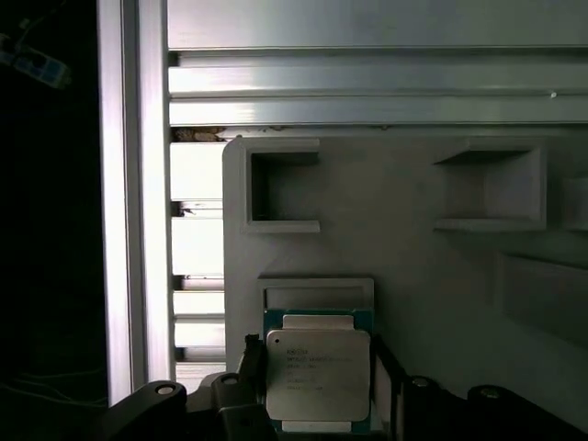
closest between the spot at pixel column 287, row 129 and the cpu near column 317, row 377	The cpu near column 317, row 377.
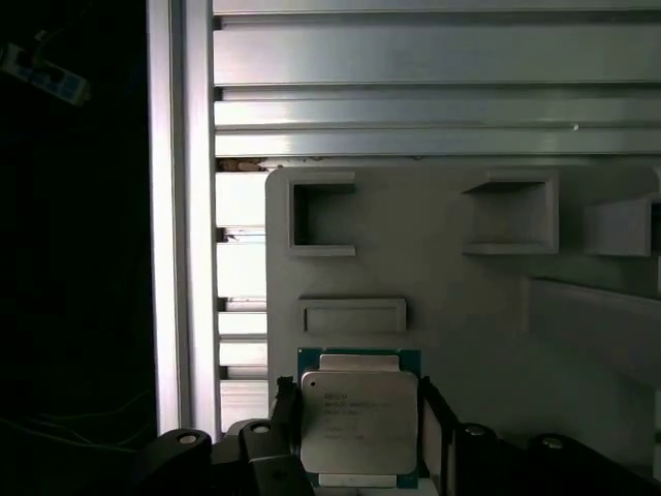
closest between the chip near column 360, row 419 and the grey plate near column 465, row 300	The chip.
